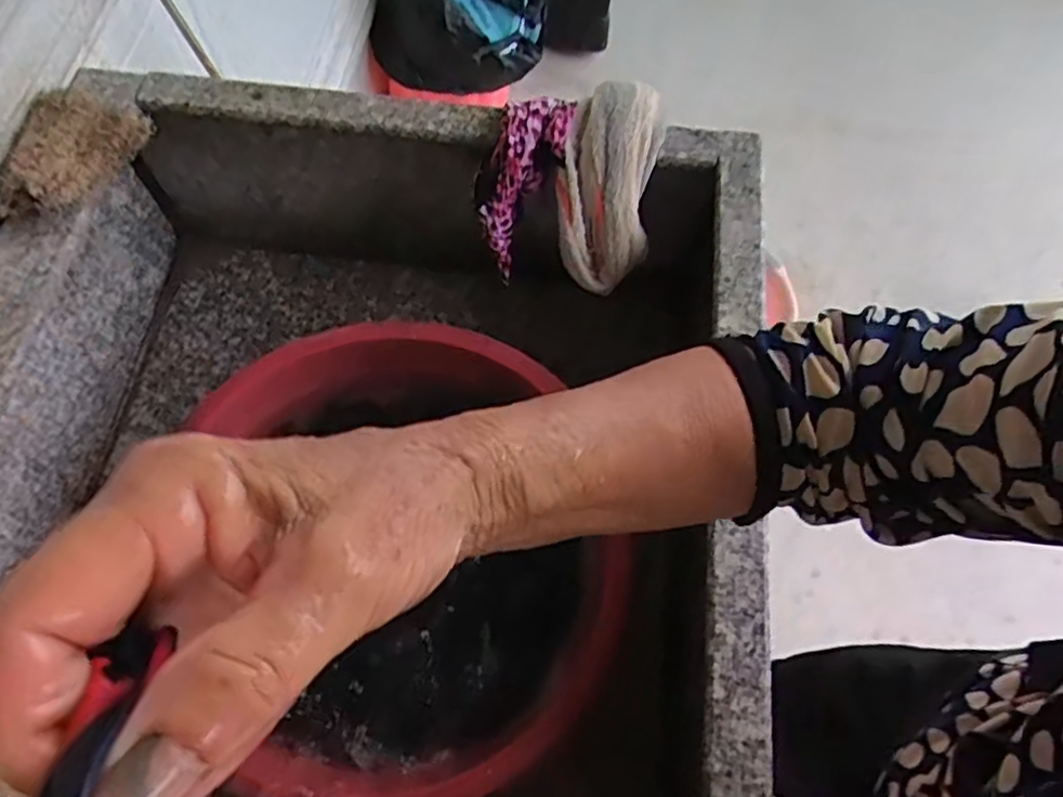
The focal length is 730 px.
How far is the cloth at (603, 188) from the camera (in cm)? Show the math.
Edge pixels: (623, 81), (591, 292)
True size ≈ 18.0 cm
Apparent size = √((623 − 591)² + (292 − 81)²) = 213 px
Depth = focal length × true size / apparent size = 730 × 18.0 / 213 = 61.7 cm
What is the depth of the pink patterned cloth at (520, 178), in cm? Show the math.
Edge pixels: (576, 100), (504, 283)
True size ≈ 16.4 cm
Apparent size = √((576 − 504)² + (283 − 100)²) = 197 px
Depth = focal length × true size / apparent size = 730 × 16.4 / 197 = 60.8 cm
